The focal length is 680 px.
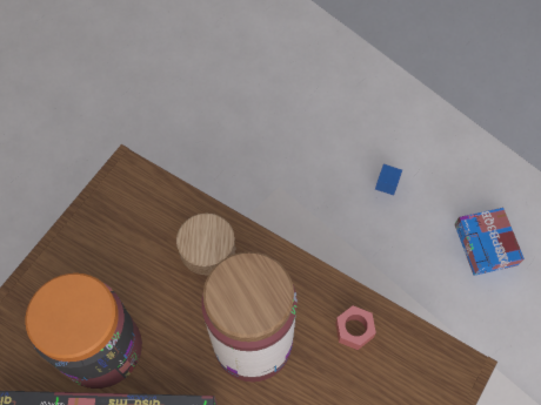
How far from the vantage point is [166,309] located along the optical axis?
625 mm

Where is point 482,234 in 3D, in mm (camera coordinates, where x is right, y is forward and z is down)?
(305, 968, 46)

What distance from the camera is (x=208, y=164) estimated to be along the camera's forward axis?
3.444 ft

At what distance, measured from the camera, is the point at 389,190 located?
101.7cm

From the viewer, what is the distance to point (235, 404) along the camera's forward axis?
23.10 inches

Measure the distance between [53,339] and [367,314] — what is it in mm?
268

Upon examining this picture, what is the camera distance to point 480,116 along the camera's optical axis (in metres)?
1.941

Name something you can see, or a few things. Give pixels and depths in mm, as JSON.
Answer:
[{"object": "jar", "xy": [84, 330], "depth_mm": 506}]

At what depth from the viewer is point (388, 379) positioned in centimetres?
59.6

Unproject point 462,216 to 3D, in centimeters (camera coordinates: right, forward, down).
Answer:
(27.9, 98.1, 2.1)

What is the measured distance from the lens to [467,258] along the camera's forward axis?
3.211 feet

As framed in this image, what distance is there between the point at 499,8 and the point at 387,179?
4.446 ft

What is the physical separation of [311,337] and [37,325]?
23.7cm

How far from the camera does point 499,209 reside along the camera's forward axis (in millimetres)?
986

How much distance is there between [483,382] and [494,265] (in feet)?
1.251
